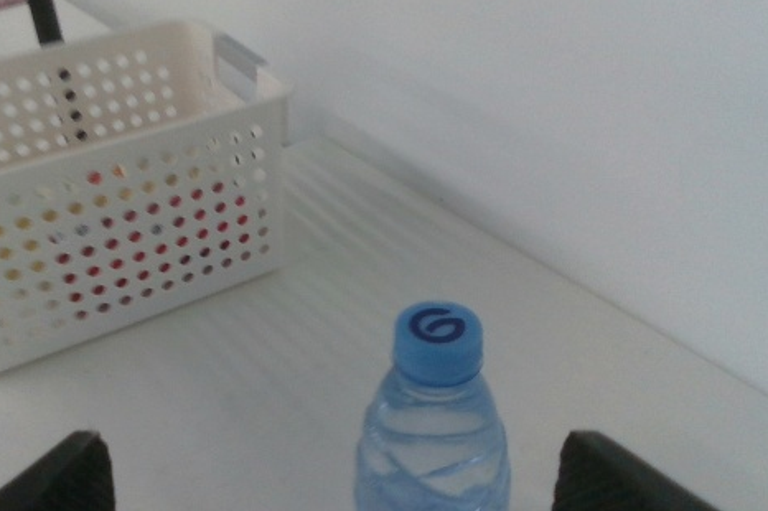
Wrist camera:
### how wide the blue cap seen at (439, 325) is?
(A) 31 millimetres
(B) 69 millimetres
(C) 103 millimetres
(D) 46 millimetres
(A)

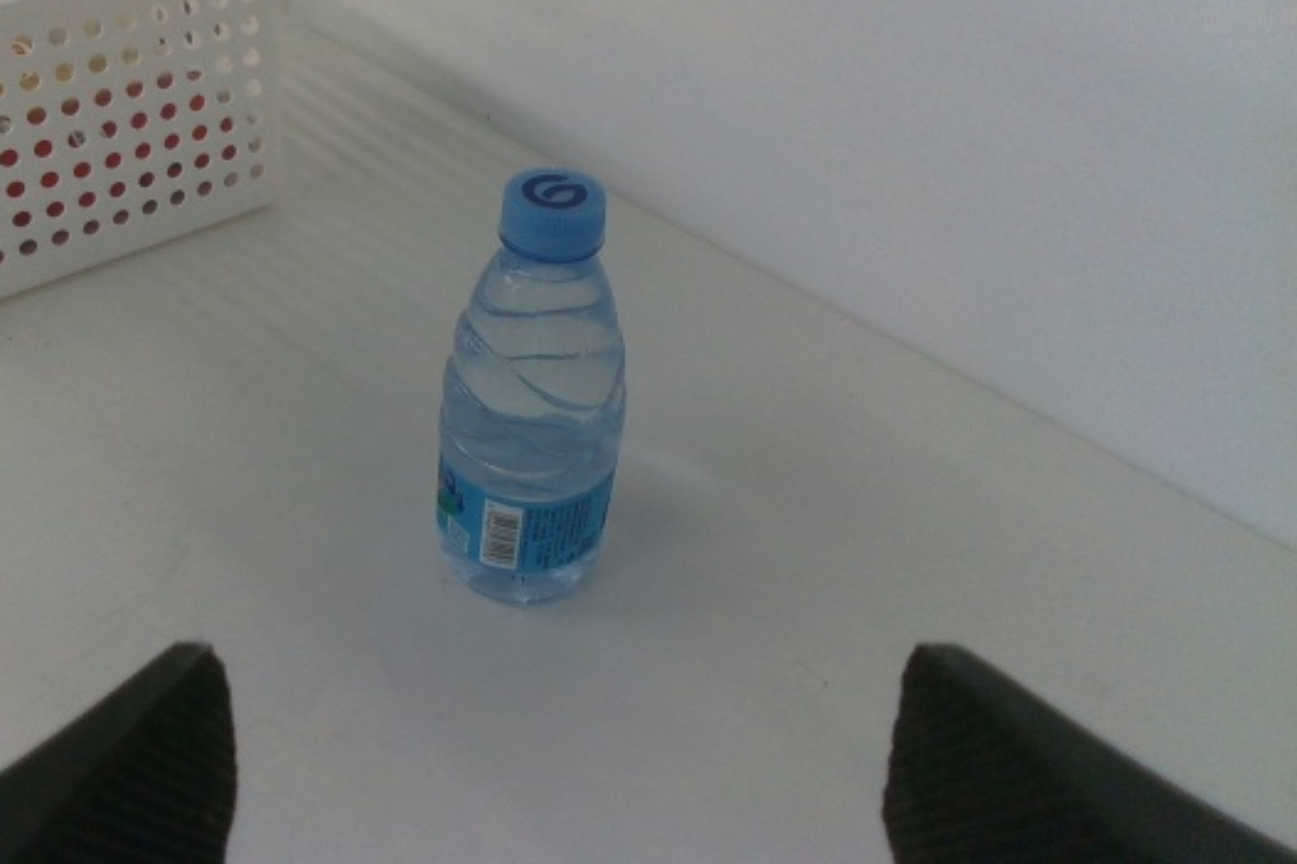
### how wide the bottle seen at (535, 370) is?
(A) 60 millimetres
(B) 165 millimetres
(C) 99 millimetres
(A)

